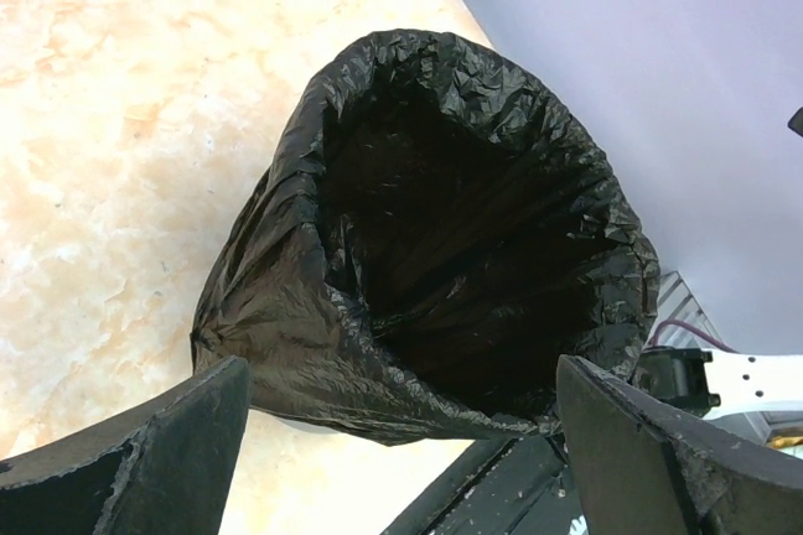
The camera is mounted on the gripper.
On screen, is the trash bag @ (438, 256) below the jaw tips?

no

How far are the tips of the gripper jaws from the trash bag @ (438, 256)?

13.3 inches

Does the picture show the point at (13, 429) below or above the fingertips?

below

